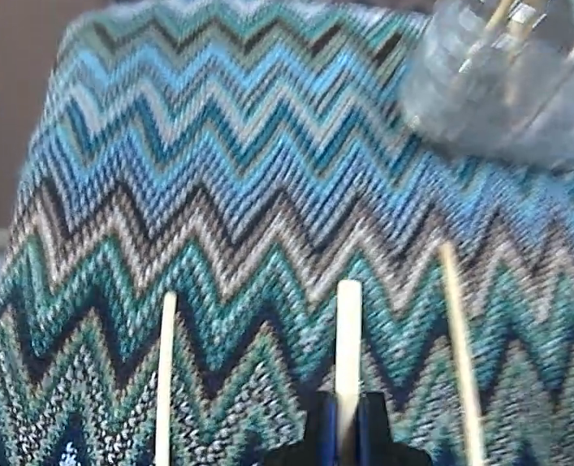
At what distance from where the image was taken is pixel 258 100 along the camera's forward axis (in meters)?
0.296

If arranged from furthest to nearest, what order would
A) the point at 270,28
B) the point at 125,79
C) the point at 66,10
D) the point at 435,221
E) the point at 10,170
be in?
the point at 10,170
the point at 66,10
the point at 270,28
the point at 125,79
the point at 435,221

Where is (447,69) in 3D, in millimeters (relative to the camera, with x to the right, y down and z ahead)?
(83, -89, 248)

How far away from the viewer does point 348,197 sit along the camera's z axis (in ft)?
0.873

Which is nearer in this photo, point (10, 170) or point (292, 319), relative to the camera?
point (292, 319)

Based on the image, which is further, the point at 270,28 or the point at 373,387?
the point at 270,28

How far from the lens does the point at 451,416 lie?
0.690 ft

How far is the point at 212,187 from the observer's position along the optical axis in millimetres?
259

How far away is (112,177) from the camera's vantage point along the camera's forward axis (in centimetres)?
25.0

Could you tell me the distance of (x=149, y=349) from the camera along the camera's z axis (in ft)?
0.698

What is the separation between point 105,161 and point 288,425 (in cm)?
16.3

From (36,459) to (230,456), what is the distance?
0.283 ft

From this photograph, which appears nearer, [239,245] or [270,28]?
[239,245]

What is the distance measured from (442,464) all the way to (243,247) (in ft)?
0.456

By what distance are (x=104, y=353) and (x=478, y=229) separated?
0.205m

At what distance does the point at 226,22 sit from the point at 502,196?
0.223m

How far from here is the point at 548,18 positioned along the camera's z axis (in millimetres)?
226

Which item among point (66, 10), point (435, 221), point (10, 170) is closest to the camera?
point (435, 221)

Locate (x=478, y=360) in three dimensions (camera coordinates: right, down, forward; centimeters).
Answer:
(9.3, 6.2, 22.6)

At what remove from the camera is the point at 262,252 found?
0.799 feet

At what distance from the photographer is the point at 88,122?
26.4 cm

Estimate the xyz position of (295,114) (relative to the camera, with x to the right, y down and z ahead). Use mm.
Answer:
(4, -70, 293)

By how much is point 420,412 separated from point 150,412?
0.120 meters
